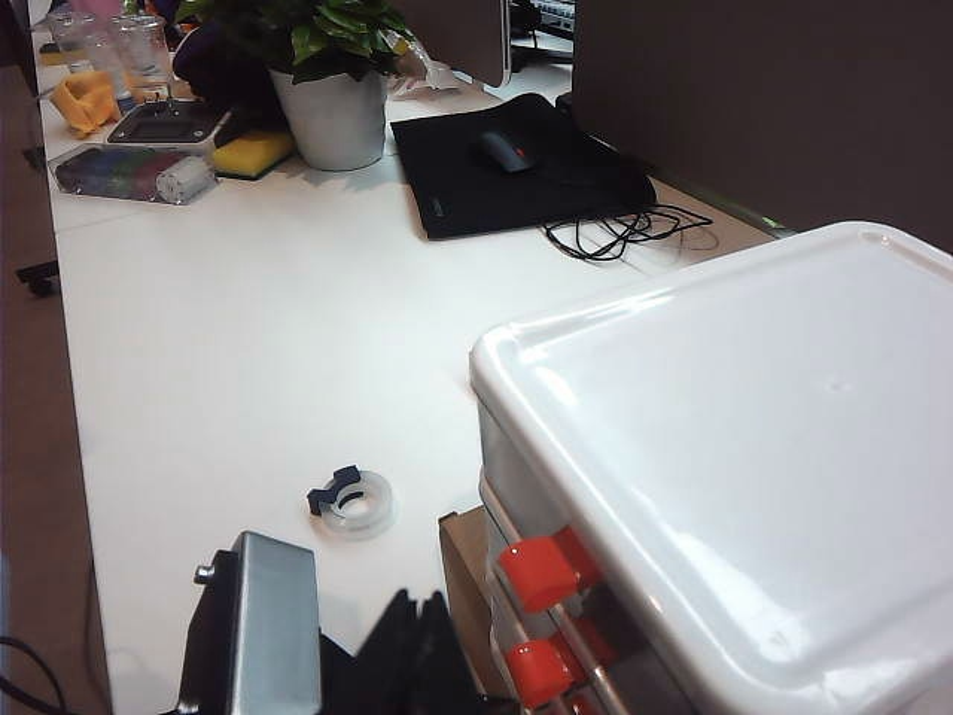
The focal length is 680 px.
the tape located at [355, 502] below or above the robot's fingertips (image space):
above
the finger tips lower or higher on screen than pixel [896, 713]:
higher
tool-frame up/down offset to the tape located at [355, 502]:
down by 0.257 m
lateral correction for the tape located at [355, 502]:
left
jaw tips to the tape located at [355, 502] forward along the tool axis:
0.289 m
